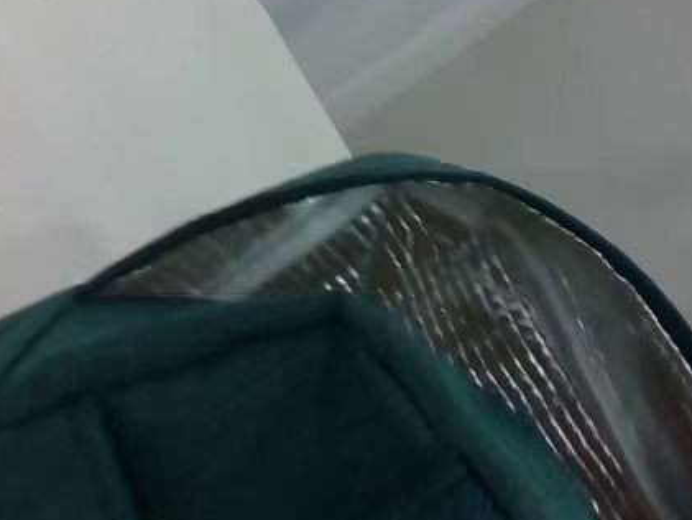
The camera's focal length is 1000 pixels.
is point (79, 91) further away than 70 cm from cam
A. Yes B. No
B.

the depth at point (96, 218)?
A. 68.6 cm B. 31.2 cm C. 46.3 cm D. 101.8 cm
C.

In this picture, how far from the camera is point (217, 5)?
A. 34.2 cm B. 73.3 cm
B.

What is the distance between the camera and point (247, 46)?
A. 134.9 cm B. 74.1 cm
B.

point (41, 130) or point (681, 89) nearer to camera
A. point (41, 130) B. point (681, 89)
A.

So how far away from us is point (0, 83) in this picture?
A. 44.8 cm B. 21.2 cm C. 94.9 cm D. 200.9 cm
A.

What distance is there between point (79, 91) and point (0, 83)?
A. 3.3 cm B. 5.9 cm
B.

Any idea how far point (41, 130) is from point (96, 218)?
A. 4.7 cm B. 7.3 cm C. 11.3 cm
A.

